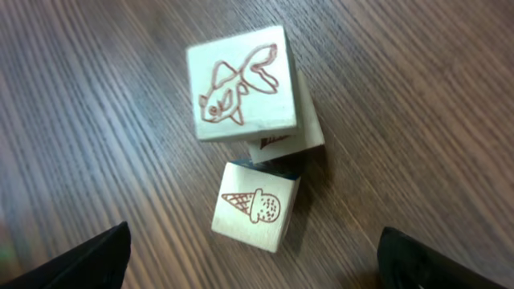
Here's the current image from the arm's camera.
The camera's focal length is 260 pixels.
whats the distance gripper tips -> the wooden letter cube near (271,148)
=> 0.035 m
whats the distance gripper tips -> the white cube near (258,193)
=> 0.018 m
